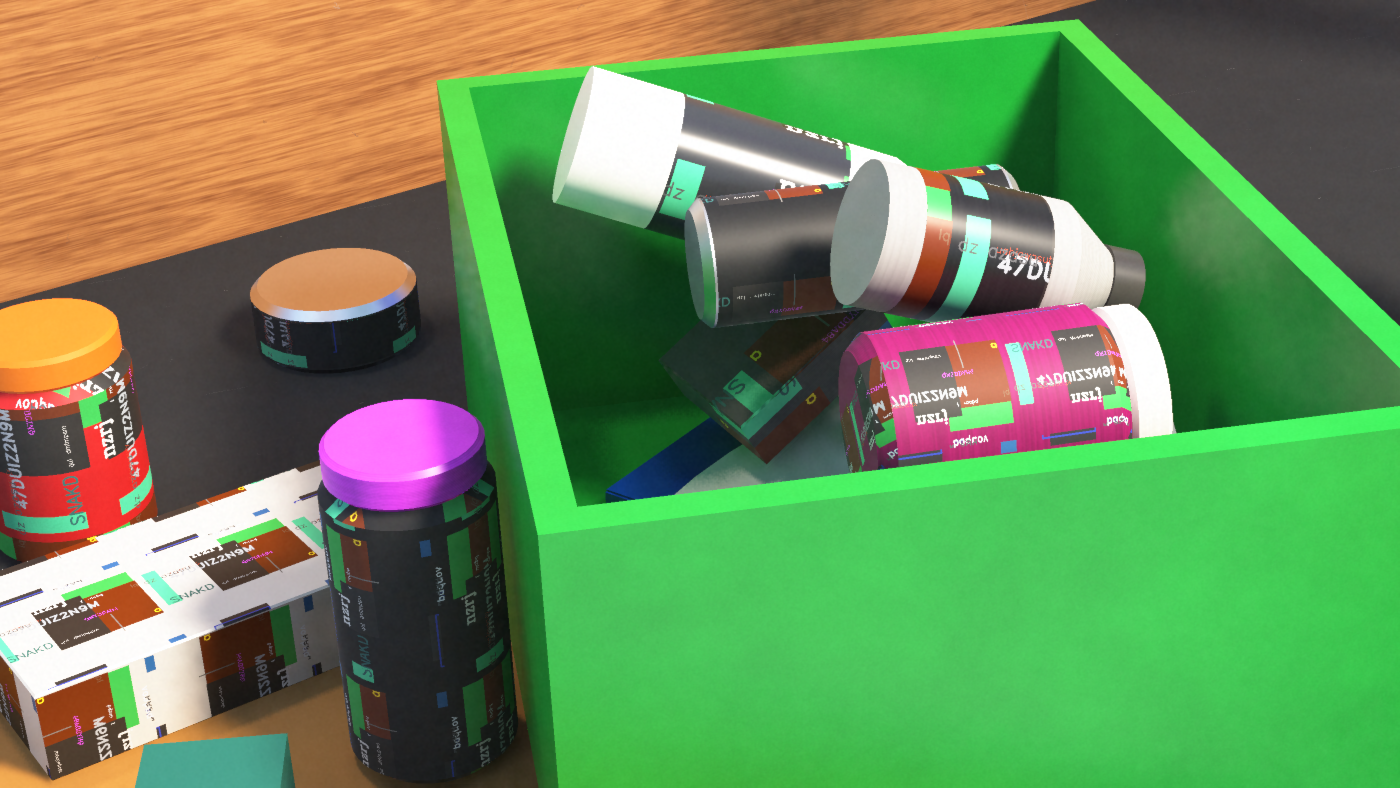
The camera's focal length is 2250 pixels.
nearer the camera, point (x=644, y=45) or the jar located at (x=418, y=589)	the jar located at (x=418, y=589)
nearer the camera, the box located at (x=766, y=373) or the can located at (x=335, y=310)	the box
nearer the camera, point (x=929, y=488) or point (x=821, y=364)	point (x=929, y=488)
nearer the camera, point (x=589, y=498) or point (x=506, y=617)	point (x=506, y=617)
